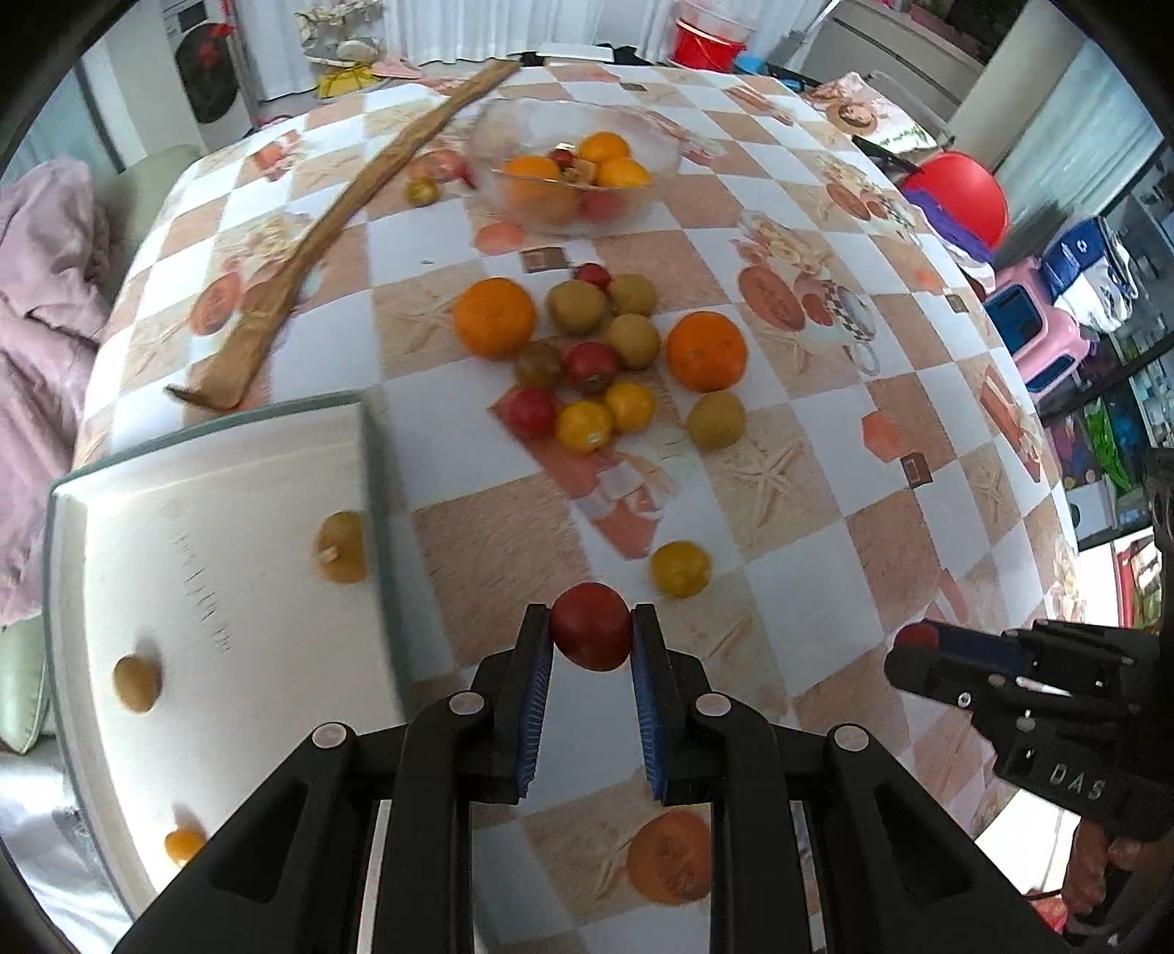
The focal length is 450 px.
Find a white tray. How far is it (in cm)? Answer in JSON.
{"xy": [242, 588], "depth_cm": 14.8}
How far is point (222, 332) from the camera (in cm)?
18.7
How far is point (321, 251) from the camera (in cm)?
20.8
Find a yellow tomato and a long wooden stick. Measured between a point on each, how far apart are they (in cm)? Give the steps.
Yellow tomato: at (629, 402), depth ≈ 18.4 cm
Long wooden stick: at (234, 365), depth ≈ 17.7 cm
Difference in the image plane ≈ 20.8 cm
Depth difference = 18.4 − 17.7 = 0.7 cm
Straight-line distance = √(difference in the image plane² + depth difference²) = √(20.8² + 0.7²) = 20.8 cm
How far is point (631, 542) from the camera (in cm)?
18.5
